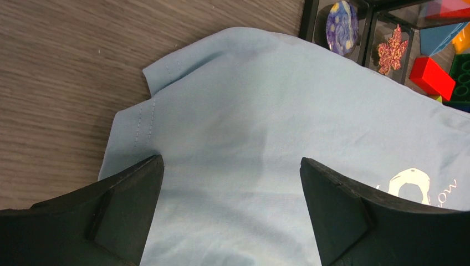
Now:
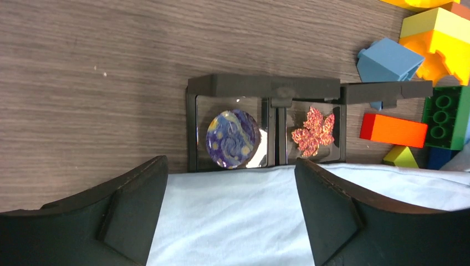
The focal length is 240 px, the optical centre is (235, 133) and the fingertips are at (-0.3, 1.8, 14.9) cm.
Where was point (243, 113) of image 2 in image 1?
[354, 9]
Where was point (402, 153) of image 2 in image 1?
[437, 99]
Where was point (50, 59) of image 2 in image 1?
out of view
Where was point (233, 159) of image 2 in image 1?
[340, 48]
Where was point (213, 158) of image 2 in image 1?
[328, 38]
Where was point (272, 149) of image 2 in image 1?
[362, 55]
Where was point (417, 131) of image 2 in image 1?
[449, 84]
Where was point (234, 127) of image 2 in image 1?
[346, 18]
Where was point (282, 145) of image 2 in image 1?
[368, 54]
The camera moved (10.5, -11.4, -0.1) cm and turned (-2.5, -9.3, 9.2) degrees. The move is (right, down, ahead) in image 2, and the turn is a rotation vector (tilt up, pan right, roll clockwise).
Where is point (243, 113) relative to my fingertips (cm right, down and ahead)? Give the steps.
Same point in image 1: (354, 9)
Lens distortion: small
Corrected for the turn = (354, 9) rotated by (2.5, 9.3, -9.2) degrees = (385, -41)
Shift in y = -41 - 113 = -154 px
Pixels from centre = -41 - 133 = -174 px
Depth = (focal length × move down - pixels from centre × move ahead) / shift = (240 × (-11.4) - (-174) × (-0.1)) / (-154) = (-2736 - 17.4) / (-154) = -2753.4 / (-154) = 17.9 cm
Right of the camera = (x - centre x) × depth / focal length = (243 - 235) × 17.9 / 240 = 0.6 cm
Down from the camera = (y - centre y) × depth / focal length = (113 - 133) × 17.9 / 240 = -1.5 cm
Offset = (right, down, depth) - fingertips = (0.6, -1.5, 17.9) - (-0.3, 1.8, 14.9) = (0.9, -3.3, 3.0) cm
If I closed now, would that point be between the fingertips? no
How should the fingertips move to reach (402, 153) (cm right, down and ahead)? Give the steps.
Same point in image 1: (437, 99)
Lens distortion: small
Corrected for the turn = (437, 99) rotated by (2.5, 9.3, -9.2) degrees = (507, 40)
Shift in y = 40 - 153 = -113 px
Pixels from centre = 40 - 133 = -93 px
Depth = (focal length × move down - pixels from centre × move ahead) / shift = (240 × (-11.4) - (-93) × (-0.1)) / (-113) = (-2736 - 9.3) / (-113) = -2745.3 / (-113) = 24.3 cm
Right of the camera ≈ 17.2 cm
Down from the camera ≈ 2.0 cm
Offset = (right, down, depth) - fingertips = (17.2, 2.0, 24.3) - (-0.3, 1.8, 14.9) = (17.5, 0.2, 9.4) cm
If I closed now, would that point be between the fingertips? no
